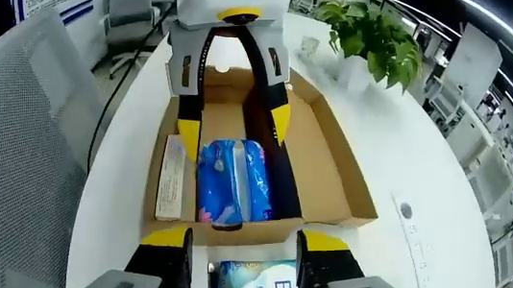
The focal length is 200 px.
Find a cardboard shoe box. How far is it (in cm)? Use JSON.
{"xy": [316, 180], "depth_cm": 31.1}
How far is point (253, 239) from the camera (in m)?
0.213
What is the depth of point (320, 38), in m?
1.021
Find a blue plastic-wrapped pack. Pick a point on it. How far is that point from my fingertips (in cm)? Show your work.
Where the fingertips would meet: pixel (261, 218), depth ≈ 12.8 cm
Blue plastic-wrapped pack: pixel (232, 184), depth ≈ 23.8 cm
Ahead = object depth - fingertip depth = 23.8 - 12.8 = 11.0 cm
Right of the fingertips ≈ -2.5 cm
Down from the fingertips ≈ 0.4 cm
Distance = √(ahead² + right² + down²) = √(11.0² + (-2.5)² + 0.4²) = 11.3 cm
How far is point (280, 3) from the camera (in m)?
0.097
